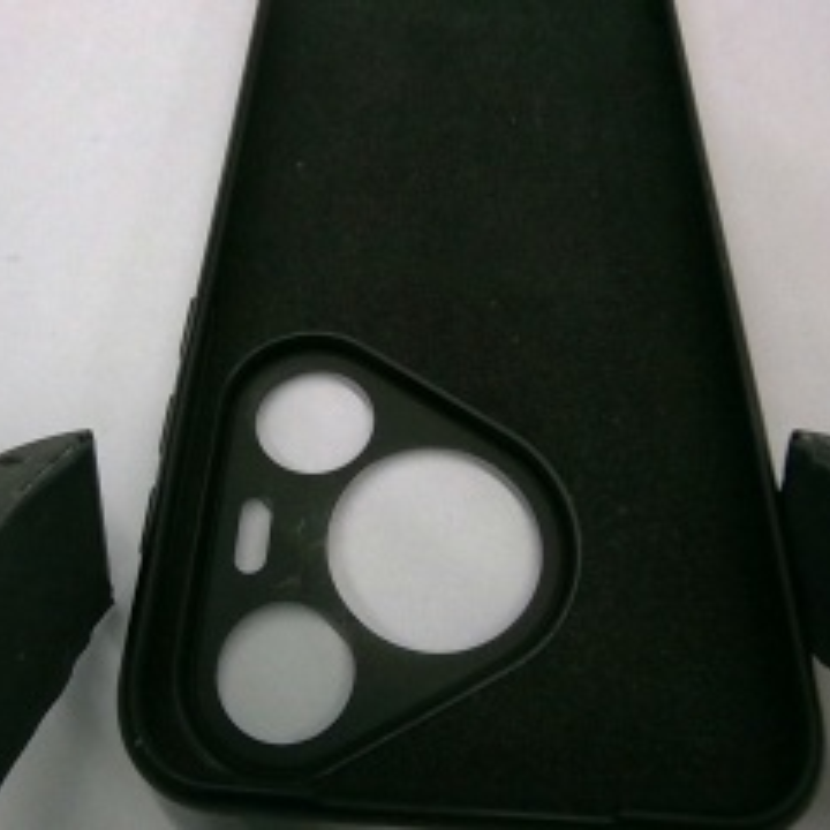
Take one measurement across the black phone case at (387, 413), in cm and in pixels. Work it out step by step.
Physical size ≈ 8.7 cm
Endpoints: (171, 413), (755, 413)
Size in pixels = 755 − 171 = 584 px
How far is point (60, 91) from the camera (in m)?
0.151
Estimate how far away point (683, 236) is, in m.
0.126
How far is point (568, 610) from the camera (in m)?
0.100
